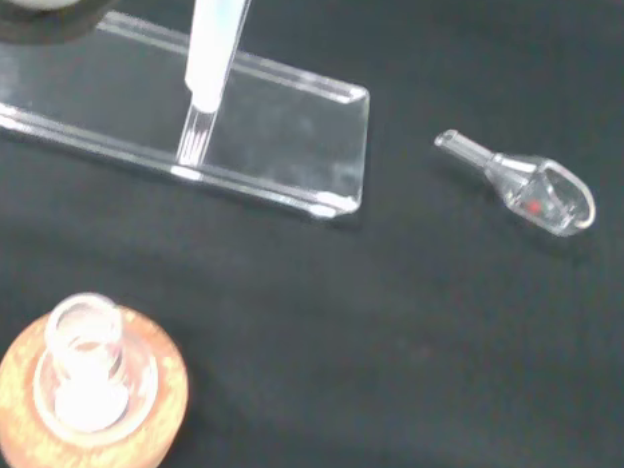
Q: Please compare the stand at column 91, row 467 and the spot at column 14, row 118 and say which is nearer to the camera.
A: The stand at column 91, row 467
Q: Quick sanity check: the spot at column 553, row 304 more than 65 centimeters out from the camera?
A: No
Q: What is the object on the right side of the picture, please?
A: A small clear glass flask
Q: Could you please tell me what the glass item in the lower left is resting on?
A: A round, cork-like base
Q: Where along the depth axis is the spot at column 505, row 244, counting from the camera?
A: 50.1 centimeters
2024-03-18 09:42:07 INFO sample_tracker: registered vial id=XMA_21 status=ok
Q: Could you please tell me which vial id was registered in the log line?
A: XMA_21
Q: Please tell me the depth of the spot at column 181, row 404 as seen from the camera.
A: 34.5 centimeters
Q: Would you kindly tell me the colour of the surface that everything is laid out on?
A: Black
